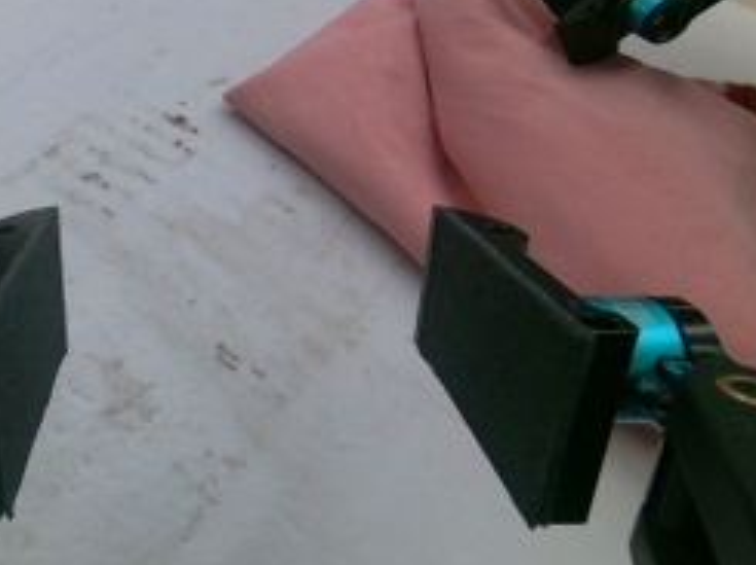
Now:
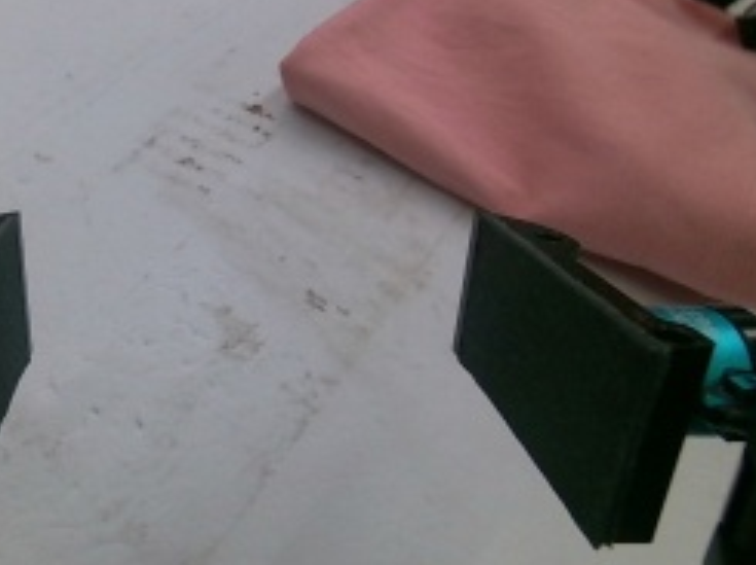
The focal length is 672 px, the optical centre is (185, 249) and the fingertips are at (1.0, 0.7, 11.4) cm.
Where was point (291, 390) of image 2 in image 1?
[186, 473]
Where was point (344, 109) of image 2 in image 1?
[300, 131]
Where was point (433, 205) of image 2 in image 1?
[372, 247]
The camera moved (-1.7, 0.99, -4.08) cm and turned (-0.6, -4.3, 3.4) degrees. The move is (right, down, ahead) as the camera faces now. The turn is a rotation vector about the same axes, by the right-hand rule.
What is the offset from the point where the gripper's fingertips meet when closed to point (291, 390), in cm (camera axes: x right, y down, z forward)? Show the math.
Same point in image 1: (186, 473)
Lens distortion: small
With the camera's turn undone = (186, 473) rotated by (0.6, 4.3, -3.4) degrees = (250, 464)
Disparity in y = 464 − 390 = 74 px
Pixels from centre = 464 − 249 = 215 px
Depth = (focal length × move down − pixels from centre × move ahead) ÷ disparity = (672 × 0.99 − 215 × (-4.08)) ÷ 74 = (665.28 − (-877.2)) ÷ 74 = 1542.48 ÷ 74 = 20.8 cm
Right of the camera = (x − centre x) × depth ÷ focal length = (291 − 185) × 20.8 ÷ 672 = 3.3 cm
Down from the camera = (y − centre y) × depth ÷ focal length = (390 − 249) × 20.8 ÷ 672 = 4.4 cm
Offset = (right, down, depth) − fingertips = (3.3, 4.4, 20.8) − (1.0, 0.7, 11.4) = (2.3, 3.7, 9.4) cm
Would the fingertips close on that exact spot? no
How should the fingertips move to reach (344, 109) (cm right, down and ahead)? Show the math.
Same point in image 1: (300, 131)
Lens distortion: small
With the camera's turn undone = (300, 131) rotated by (0.6, 4.3, -3.4) degrees = (345, 114)
Disparity in y = 114 − 109 = 5 px, too small to triangulate
Depth ≈ 27.4 cm
Right of the camera = (x − centre x) × depth ÷ focal length = (344 − 185) × 27.4 ÷ 672 = 6.5 cm
Down from the camera = (y − centre y) × depth ÷ focal length = (109 − 249) × 27.4 ÷ 672 = -5.7 cm
Offset = (right, down, depth) − fingertips = (6.5, -5.7, 27.4) − (1.0, 0.7, 11.4) = (5.5, -6.4, 16.0) cm
Would the fingertips close on that exact spot? no
